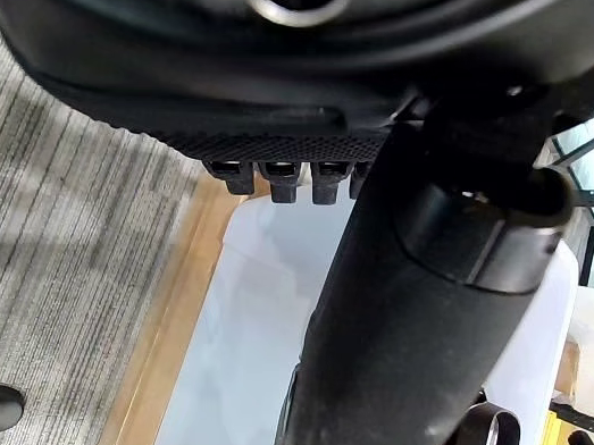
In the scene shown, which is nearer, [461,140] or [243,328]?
[461,140]

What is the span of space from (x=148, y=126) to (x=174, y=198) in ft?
1.75

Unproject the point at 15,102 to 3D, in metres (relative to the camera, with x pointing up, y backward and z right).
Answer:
(0.151, -0.449, -0.353)

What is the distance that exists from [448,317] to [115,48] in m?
0.07

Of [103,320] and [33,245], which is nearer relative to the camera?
[33,245]

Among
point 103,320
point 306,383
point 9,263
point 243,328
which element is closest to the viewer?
point 306,383

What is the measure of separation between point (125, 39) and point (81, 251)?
1.783 feet

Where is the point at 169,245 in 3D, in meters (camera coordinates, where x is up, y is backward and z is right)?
(-0.038, -0.573, -0.207)

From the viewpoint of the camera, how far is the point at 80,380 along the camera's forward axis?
1.720ft

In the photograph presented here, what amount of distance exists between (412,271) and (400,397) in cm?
2.8

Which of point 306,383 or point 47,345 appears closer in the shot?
point 306,383

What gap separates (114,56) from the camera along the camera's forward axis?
0.05 m

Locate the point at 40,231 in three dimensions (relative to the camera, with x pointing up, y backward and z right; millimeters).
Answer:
(-12, -478, -342)

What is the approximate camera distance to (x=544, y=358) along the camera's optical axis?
443 mm

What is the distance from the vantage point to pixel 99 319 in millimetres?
530

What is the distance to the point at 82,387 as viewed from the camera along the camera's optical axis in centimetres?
52.7

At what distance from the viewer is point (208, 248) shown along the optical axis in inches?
20.20

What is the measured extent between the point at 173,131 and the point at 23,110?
1.701 ft

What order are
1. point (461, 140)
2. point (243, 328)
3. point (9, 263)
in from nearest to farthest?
point (461, 140), point (243, 328), point (9, 263)

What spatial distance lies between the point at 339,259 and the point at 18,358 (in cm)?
58.7

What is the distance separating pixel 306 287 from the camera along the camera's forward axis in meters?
0.31

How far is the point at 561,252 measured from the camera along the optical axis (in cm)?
44.1

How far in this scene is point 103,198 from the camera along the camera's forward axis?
0.51m
